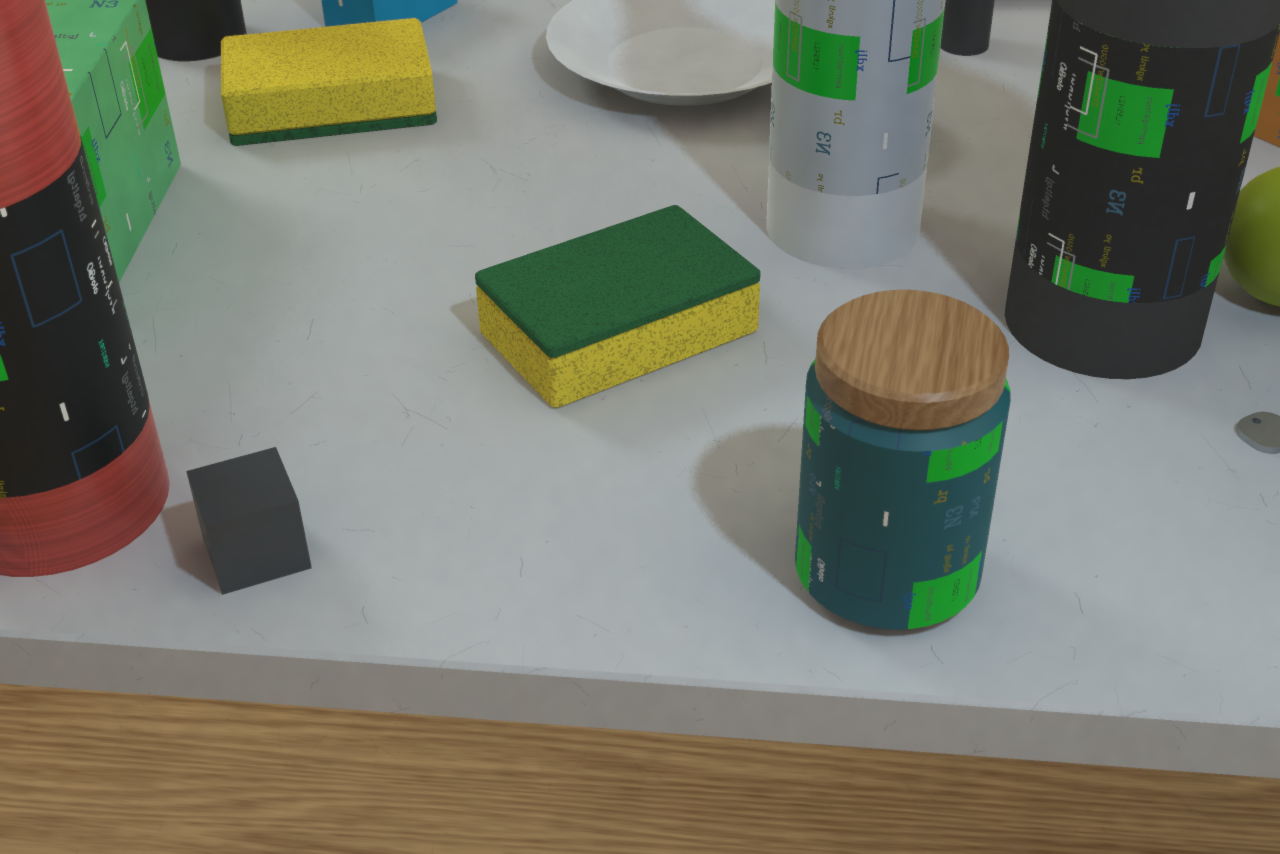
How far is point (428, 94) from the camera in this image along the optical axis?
2.870 feet

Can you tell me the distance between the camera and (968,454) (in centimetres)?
52.7

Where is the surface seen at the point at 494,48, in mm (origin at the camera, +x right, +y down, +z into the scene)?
(-87, -227, 962)

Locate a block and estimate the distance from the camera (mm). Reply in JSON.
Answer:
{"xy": [249, 520], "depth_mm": 585}

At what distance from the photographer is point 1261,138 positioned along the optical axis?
33.82 inches

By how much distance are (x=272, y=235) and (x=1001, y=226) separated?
0.363 metres

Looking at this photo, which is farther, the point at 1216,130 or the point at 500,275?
the point at 500,275

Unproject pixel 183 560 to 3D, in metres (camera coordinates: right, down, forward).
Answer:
(-0.175, 0.051, 0.615)

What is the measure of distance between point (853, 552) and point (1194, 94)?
0.226 m

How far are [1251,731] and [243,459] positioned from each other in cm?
37.6

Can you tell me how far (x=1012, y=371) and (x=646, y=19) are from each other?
38.4 centimetres

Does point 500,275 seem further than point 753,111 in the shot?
No

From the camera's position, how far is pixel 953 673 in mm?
564

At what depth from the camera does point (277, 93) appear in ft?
2.811

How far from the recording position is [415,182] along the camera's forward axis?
0.838 m

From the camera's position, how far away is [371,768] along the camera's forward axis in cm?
168.4

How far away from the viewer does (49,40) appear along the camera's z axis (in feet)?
1.720

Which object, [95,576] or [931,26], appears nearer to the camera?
[95,576]
